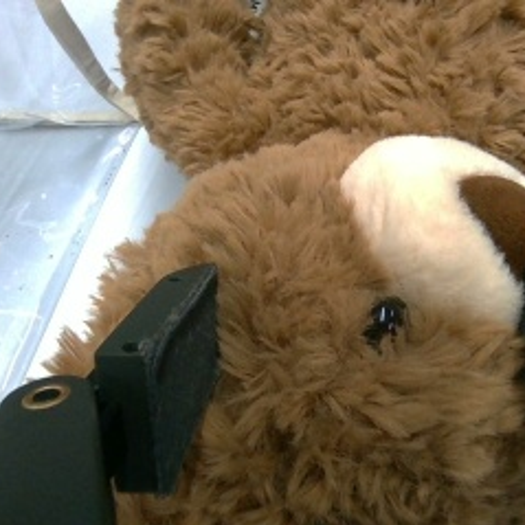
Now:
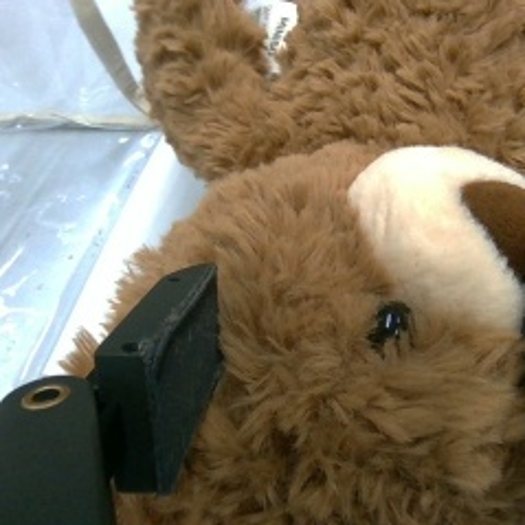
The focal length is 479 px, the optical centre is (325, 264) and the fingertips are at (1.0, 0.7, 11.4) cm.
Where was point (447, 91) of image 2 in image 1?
[428, 76]
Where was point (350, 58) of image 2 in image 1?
[328, 44]
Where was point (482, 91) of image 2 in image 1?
[462, 75]
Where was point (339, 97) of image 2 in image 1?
[320, 84]
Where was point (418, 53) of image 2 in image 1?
[397, 39]
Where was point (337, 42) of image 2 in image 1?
[316, 27]
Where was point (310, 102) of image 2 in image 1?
[291, 89]
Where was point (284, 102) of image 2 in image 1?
[264, 89]
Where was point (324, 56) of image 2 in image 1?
[303, 41]
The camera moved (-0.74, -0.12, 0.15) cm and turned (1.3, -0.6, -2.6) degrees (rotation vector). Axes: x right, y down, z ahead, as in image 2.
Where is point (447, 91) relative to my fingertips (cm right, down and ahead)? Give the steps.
Match in image 1: (428, 76)
Lens distortion: small
With the camera's turn undone = (428, 76) rotated by (-1.3, 0.6, 2.6) degrees = (440, 93)
Disparity in x = 440 - 447 = -7 px, too small to triangulate
Depth by eye ≈ 17.9 cm
Right of the camera = (x - centre x) × depth / focal length = (447 - 325) × 17.9 / 479 = 4.6 cm
Down from the camera = (y - centre y) × depth / focal length = (91 - 264) × 17.9 / 479 = -6.5 cm
From the fingertips = (right, down, depth) - fingertips = (4.6, -6.5, 17.9) - (1.0, 0.7, 11.4) = (3.6, -7.2, 6.5) cm
Would closing now pinch that exact spot? no
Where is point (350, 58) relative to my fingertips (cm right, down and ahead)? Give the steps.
Match in image 1: (328, 44)
Lens distortion: small
With the camera's turn undone = (328, 44) rotated by (-1.3, 0.6, 2.6) degrees = (343, 57)
Disparity in x = 343 - 350 = -7 px, too small to triangulate
Depth by eye ≈ 18.7 cm
Right of the camera = (x - centre x) × depth / focal length = (350 - 325) × 18.7 / 479 = 1.0 cm
Down from the camera = (y - centre y) × depth / focal length = (58 - 264) × 18.7 / 479 = -8.0 cm
From the fingertips = (right, down, depth) - fingertips = (1.0, -8.0, 18.7) - (1.0, 0.7, 11.4) = (0.0, -8.7, 7.3) cm
Would closing now pinch that exact spot? no
